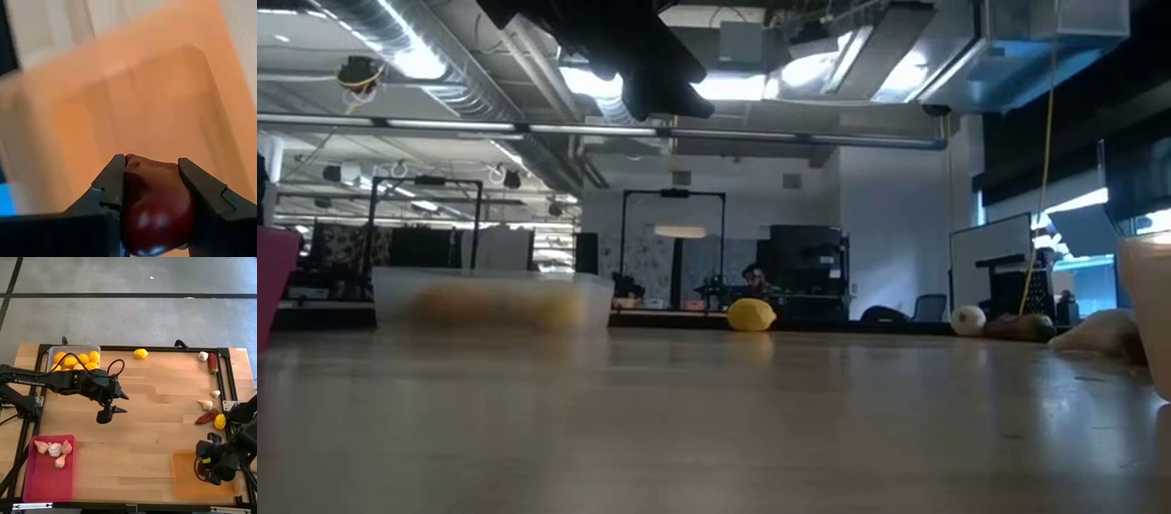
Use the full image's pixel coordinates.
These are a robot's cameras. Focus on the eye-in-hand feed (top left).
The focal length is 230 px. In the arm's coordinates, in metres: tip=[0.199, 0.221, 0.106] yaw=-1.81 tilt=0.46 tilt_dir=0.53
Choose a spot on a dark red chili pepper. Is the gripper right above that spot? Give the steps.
Dark red chili pepper: pixel (153, 207)
Spot straight below the gripper: (158, 166)
Error right in the image ~ 0.008 m (measured in the arm's xy plane; from this camera angle, the point appears left of the landing spot)
Error up in the image ~ -0.004 m
Image right, in the arm's axes = (cos(yaw), sin(yaw)) = (cos(-1.81), sin(-1.81)) = (-0.237, -0.972)
Image up, in the arm's axes = (-sin(yaw), cos(yaw)) = (0.972, -0.237)
Move = error right * image right + error up * image up = 0.008 * (-0.237, -0.972) + (-0.004) * (0.972, -0.237) = (-0.006, -0.007) m
New position = tip + move = (0.199, 0.221) + (-0.006, -0.007) = (0.193, 0.214) m
Distance to move = sqrt((-0.006)**2 + (-0.007)**2) = 0.009 m
Lined up (within 0.02 m)? 0.009 < 0.02, so yes
